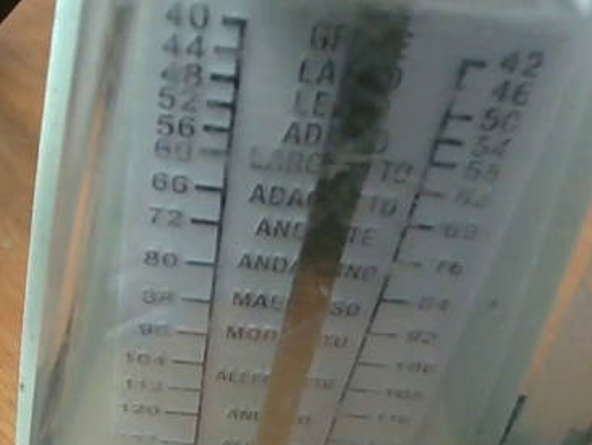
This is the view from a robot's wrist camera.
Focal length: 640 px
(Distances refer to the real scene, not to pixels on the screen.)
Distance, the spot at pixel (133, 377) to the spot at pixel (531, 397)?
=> The direct distance between the spot at pixel (133, 377) and the spot at pixel (531, 397) works out to 4.5 cm.
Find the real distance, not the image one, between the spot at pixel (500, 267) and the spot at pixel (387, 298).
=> The Euclidean distance from the spot at pixel (500, 267) to the spot at pixel (387, 298) measures 1.1 cm.
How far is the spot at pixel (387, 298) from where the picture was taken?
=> The z-distance from the camera to the spot at pixel (387, 298) is 6.3 cm.
